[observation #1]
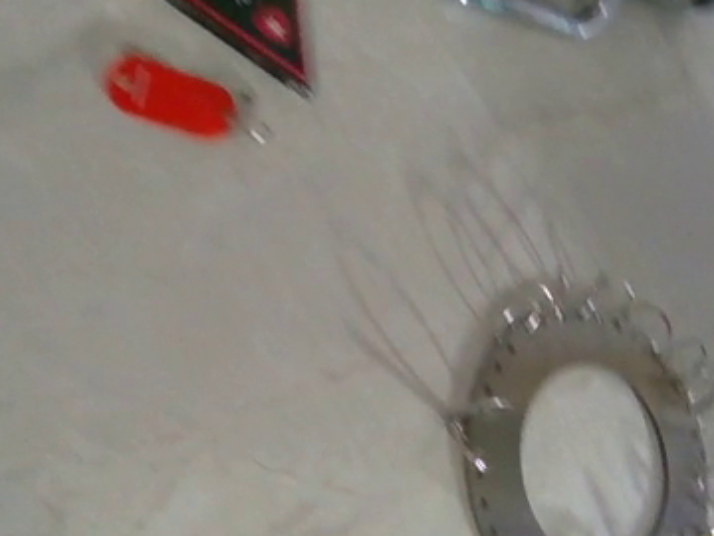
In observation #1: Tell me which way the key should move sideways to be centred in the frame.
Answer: right
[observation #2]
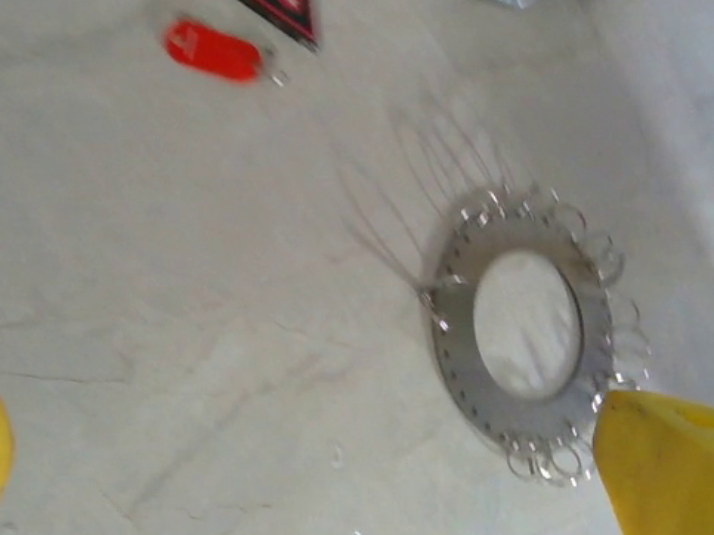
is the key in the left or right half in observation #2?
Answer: left
